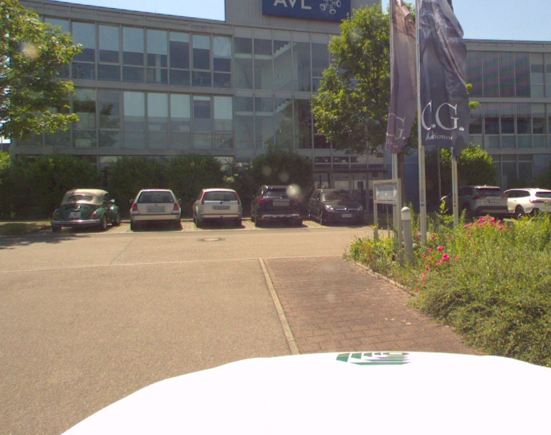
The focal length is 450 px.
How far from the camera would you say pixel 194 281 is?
7798mm

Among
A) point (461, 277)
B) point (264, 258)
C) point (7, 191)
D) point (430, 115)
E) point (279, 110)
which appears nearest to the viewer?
point (461, 277)

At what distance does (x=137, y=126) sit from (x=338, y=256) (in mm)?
19675

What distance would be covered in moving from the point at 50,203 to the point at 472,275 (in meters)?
21.2

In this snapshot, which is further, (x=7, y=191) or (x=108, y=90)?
(x=108, y=90)

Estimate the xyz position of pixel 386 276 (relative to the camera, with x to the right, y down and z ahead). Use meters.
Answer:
(1.93, 1.02, 7.59)

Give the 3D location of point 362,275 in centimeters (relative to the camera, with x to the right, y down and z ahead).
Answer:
(157, 102, 786)

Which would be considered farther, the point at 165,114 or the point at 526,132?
the point at 526,132

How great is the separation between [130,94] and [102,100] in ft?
6.48

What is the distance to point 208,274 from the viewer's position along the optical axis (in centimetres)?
847

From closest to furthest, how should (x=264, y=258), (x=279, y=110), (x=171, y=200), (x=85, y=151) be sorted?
(x=264, y=258) < (x=171, y=200) < (x=85, y=151) < (x=279, y=110)

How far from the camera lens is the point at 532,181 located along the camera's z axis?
25695 millimetres

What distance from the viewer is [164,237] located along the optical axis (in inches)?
602

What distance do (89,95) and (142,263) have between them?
18930mm

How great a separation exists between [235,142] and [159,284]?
20597 millimetres

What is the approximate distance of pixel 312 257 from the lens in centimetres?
1049

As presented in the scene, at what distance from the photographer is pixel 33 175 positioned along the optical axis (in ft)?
72.7

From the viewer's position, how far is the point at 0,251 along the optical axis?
12.7 meters

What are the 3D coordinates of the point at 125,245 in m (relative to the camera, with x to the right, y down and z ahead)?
(-3.93, 0.71, 13.38)

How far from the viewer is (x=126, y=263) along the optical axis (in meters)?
10.3

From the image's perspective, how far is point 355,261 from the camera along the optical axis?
9287mm

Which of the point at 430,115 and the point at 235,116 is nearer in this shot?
the point at 430,115

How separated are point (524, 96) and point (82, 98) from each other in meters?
27.7
